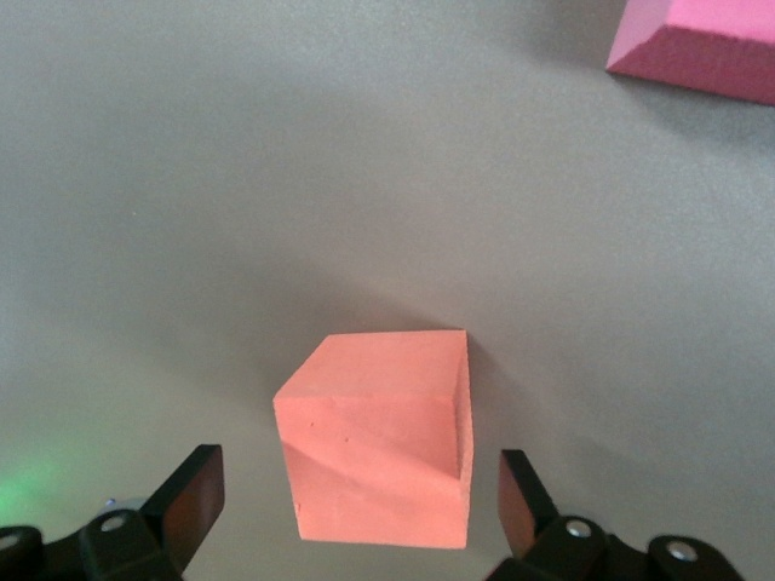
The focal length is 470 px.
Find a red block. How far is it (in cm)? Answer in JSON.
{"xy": [372, 414], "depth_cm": 15.0}
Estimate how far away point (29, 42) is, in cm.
20.1
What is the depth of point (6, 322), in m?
0.251
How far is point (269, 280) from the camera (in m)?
0.210
